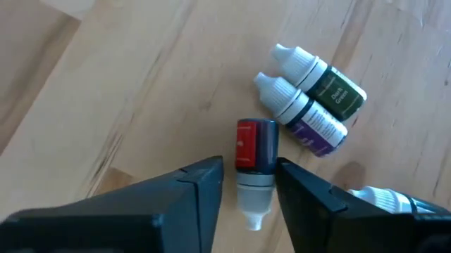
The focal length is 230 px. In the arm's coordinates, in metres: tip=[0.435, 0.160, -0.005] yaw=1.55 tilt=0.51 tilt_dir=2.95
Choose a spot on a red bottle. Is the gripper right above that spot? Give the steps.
Red bottle: pixel (254, 156)
Spot straight below the gripper: (252, 165)
Offset right in the picture ≈ -0.002 m
Offset up in the picture ≈ 0.004 m
Picture right, in the arm's axes = (cos(yaw), sin(yaw)) = (cos(1.55), sin(1.55)) = (0.021, 1.000)
Picture up, in the arm's axes = (-sin(yaw), cos(yaw)) = (-1.000, 0.021)
Move = offset right × picture right + offset up × picture up = -0.002 × (0.021, 1.000) + 0.004 × (-1.000, 0.021) = (-0.004, -0.002) m
New position = tip + move = (0.435, 0.160) + (-0.004, -0.002) = (0.431, 0.158) m
Length of the move = √((-0.004)² + (-0.002)²) = 0.004 m
Lined up (within 0.02 m)? 0.004 < 0.02, so yes
